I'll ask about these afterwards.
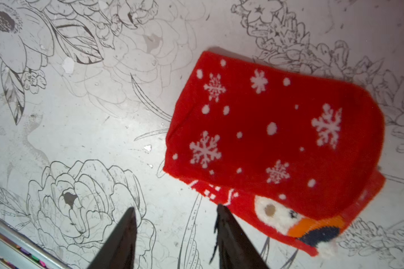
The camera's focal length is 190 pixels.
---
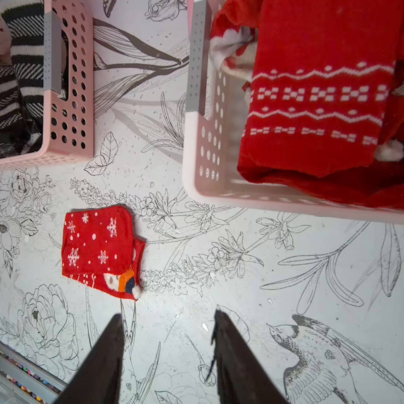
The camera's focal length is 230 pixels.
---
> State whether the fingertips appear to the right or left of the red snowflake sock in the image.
right
